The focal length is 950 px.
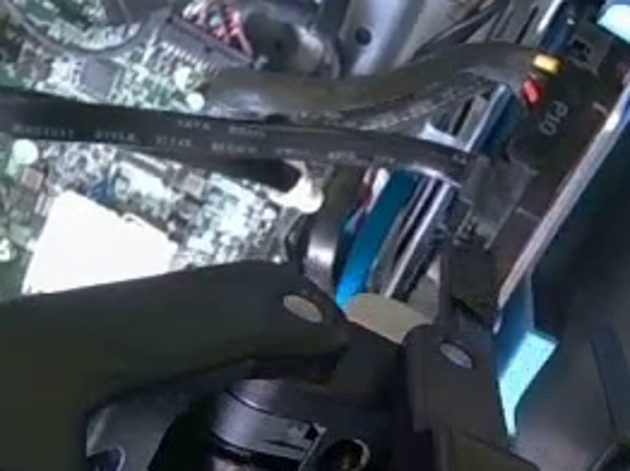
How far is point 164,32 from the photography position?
33.7 cm

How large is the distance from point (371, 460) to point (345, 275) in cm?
15.1

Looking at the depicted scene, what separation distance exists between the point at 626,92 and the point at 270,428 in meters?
0.124

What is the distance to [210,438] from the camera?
0.345 ft

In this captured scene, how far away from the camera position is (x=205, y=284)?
0.109m

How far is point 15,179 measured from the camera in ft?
1.208

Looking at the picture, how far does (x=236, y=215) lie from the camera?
14.16 inches

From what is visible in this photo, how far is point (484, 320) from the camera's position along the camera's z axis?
0.431 feet

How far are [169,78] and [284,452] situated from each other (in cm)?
25.4

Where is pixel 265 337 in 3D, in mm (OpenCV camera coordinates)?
(-5, 11, 106)

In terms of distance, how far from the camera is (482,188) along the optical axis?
0.203 m

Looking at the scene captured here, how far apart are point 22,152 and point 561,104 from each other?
0.742 ft

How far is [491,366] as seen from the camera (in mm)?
121

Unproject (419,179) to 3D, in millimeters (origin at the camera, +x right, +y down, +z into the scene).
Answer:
(28, -15, 257)

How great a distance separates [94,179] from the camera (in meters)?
0.363

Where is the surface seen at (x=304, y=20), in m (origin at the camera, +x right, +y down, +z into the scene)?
(-0.002, -0.069, 0.327)
